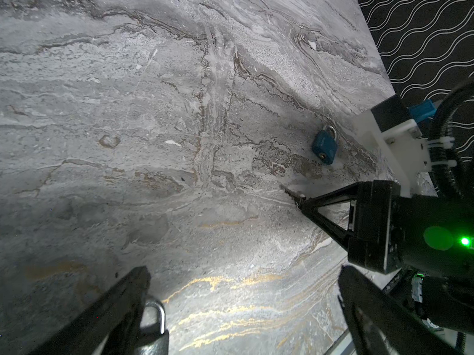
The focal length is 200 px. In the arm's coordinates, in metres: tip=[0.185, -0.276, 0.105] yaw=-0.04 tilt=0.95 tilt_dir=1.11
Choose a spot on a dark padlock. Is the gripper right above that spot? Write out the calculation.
Dark padlock: at (157, 338)
Spot straight below the gripper: (187, 266)
Offset right in the image ≈ -0.019 m
Offset up in the image ≈ -0.042 m
Image right, in the arm's axes = (cos(yaw), sin(yaw)) = (cos(-0.04), sin(-0.04)) = (0.999, -0.040)
Image up, in the arm's axes = (-sin(yaw), cos(yaw)) = (0.040, 0.999)
Move = offset right * image right + offset up * image up = -0.019 * (0.999, -0.040) + (-0.042) * (0.040, 0.999) = (-0.021, -0.041) m
Target = tip + move = (0.185, -0.276) + (-0.021, -0.041) = (0.164, -0.317) m
Distance to move = sqrt((-0.021)^2 + (-0.041)^2) = 0.046 m
Lined up (within 0.02 m)? 0.046 >= 0.02, so no
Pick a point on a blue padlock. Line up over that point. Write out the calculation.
Blue padlock: at (325, 147)
Spot straight below the gripper: (187, 266)
Offset right in the image ≈ 0.181 m
Offset up in the image ≈ 0.140 m
Image right, in the arm's axes = (cos(yaw), sin(yaw)) = (cos(-0.04), sin(-0.04)) = (0.999, -0.040)
Image up, in the arm's axes = (-sin(yaw), cos(yaw)) = (0.040, 0.999)
Move = offset right * image right + offset up * image up = 0.181 * (0.999, -0.040) + 0.140 * (0.040, 0.999) = (0.186, 0.133) m
Target = tip + move = (0.185, -0.276) + (0.186, 0.133) = (0.371, -0.143) m
Distance to move = sqrt(0.186^2 + 0.133^2) = 0.229 m
Lined up already (within 0.02 m)? 0.229 >= 0.02, so no
